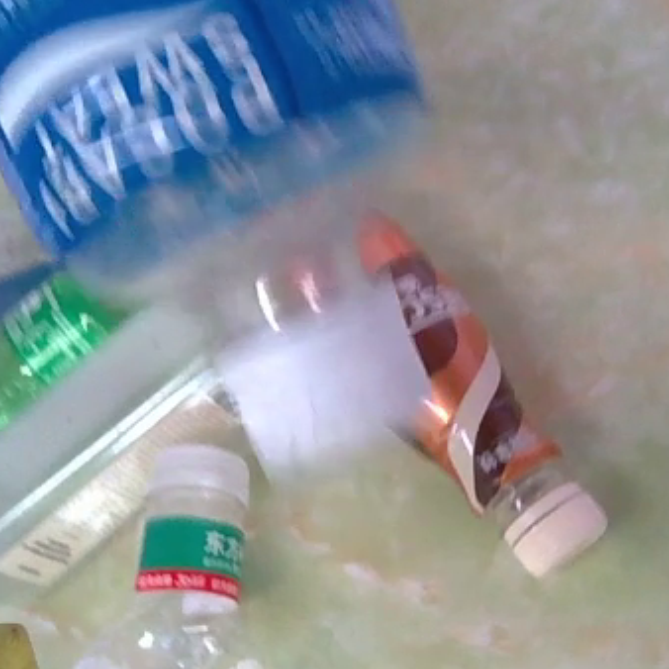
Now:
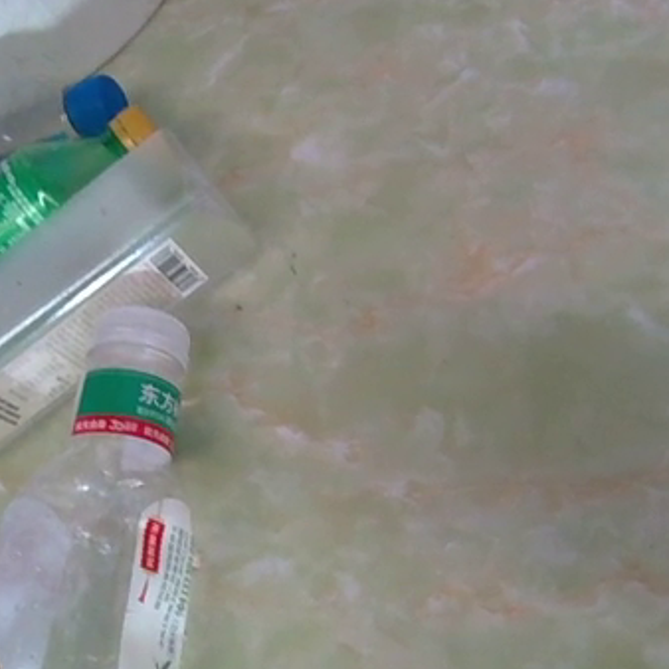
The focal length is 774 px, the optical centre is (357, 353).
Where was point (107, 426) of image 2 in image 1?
[174, 582]
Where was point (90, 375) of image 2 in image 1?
[150, 522]
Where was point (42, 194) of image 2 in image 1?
[85, 317]
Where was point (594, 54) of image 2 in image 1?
[652, 156]
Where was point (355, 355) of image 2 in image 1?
[423, 484]
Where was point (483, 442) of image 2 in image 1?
[571, 584]
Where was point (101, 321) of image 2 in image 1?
[158, 461]
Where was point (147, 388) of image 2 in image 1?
[211, 536]
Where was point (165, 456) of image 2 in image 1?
[233, 607]
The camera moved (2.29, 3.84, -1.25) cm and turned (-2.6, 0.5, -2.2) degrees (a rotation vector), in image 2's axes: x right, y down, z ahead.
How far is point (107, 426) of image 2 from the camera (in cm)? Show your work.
Match in image 1: (174, 582)
Lens distortion: small
With the camera's turn undone = (174, 582) rotated by (2.6, -0.5, 2.2) degrees = (161, 538)
Shift in y = 538 − 426 = 112 px
Pixels from centre = 538 − 353 = 185 px
Depth = (focal length × move down − pixels from centre × move ahead) / shift = (774 × 3.84 − 185 × (-1.25)) / 112 = (2972.16 − (-231.25)) / 112 = 3203.41 / 112 = 28.6 cm
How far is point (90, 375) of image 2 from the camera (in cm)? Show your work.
Match in image 1: (150, 522)
Lens distortion: small
With the camera's turn undone = (150, 522) rotated by (2.6, -0.5, 2.2) degrees = (139, 478)
Shift in y = 478 − 375 = 103 px
Pixels from centre = 478 − 353 = 125 px
Depth = (focal length × move down − pixels from centre × move ahead) / shift = (774 × 3.84 − 125 × (-1.25)) / 103 = (2972.16 − (-156.25)) / 103 = 3128.41 / 103 = 30.4 cm
